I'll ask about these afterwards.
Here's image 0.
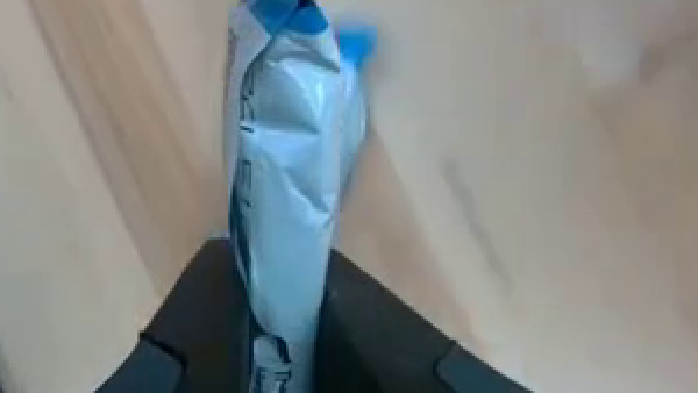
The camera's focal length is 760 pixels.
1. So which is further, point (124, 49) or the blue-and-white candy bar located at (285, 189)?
Point (124, 49).
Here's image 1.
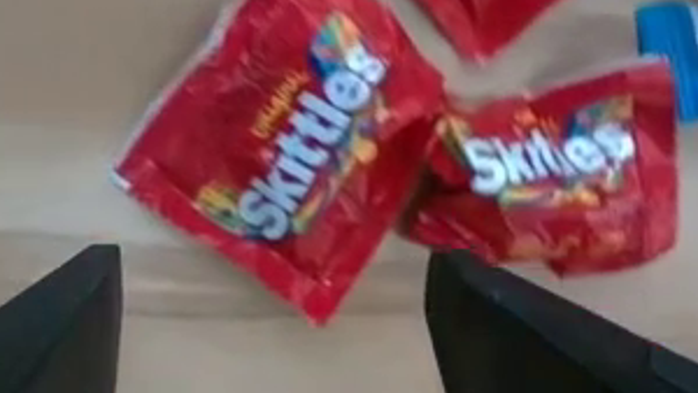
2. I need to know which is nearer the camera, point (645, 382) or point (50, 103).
Point (645, 382).
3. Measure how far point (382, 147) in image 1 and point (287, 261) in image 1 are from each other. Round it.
0.04 m.
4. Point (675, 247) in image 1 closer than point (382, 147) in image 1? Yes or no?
No.
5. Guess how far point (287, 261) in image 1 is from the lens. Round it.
0.21 m.
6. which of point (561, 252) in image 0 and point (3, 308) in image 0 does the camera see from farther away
Point (3, 308) in image 0.
